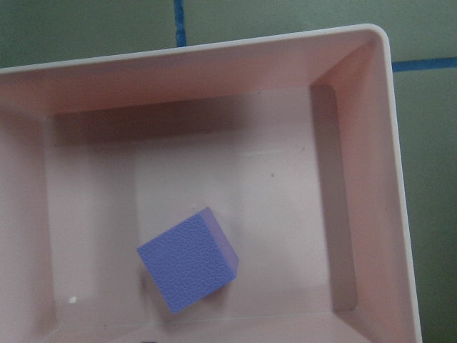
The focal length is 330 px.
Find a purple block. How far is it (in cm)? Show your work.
Pixel: (191, 260)
Edge pixels: (172, 228), (209, 293)
Apparent size = √((209 − 172)² + (293 − 228)²) = 75 px
Physical size ≈ 6.1 cm
Depth = focal length × physical size / apparent size = 330 × 6.1 / 75 = 26.8 cm
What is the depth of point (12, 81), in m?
0.260
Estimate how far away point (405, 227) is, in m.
0.225
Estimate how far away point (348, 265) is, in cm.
32.1
